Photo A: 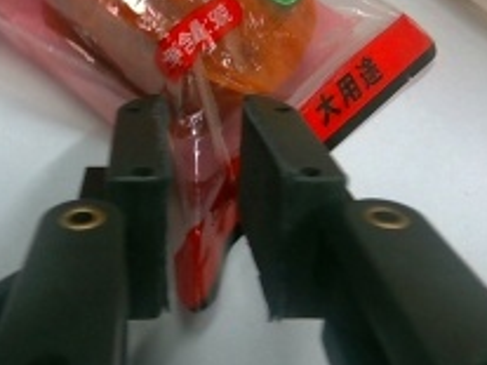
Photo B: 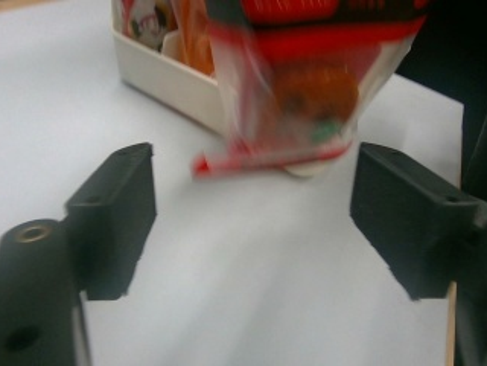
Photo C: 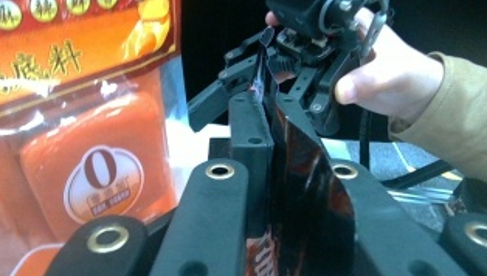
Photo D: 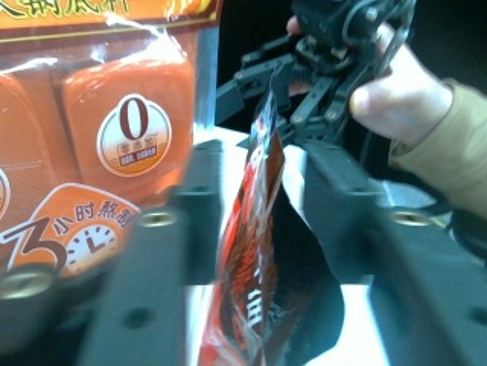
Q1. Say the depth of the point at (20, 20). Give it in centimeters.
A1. Roughly 10.2 centimetres

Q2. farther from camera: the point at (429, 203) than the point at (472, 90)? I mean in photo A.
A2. Nope

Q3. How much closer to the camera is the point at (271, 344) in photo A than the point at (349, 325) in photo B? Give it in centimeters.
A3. 9.0 centimetres

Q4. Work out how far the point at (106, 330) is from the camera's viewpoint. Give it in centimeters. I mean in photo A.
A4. Roughly 5.2 centimetres

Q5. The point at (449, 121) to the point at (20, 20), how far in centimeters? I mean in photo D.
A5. Roughly 32.2 centimetres

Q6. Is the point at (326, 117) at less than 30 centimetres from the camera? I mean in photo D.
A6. Yep

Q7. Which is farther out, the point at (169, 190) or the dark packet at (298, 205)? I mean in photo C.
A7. The point at (169, 190)

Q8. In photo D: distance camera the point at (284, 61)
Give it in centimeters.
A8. Roughly 27.5 centimetres

